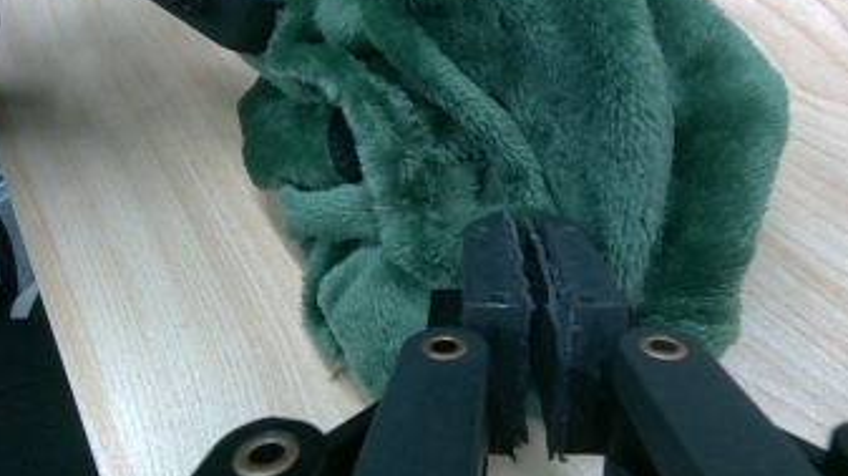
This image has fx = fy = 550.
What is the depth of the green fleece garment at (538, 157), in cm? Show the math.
Actual size ≈ 13.6 cm
Edge pixels: (245, 157), (778, 157)
Size in the image = 778 − 245 = 533 px
Distance = focal length × actual size ÷ size in the image = 550 × 13.6 ÷ 533 = 14.0 cm
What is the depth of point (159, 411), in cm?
15.0
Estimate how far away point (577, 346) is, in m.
0.07
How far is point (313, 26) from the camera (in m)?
0.15
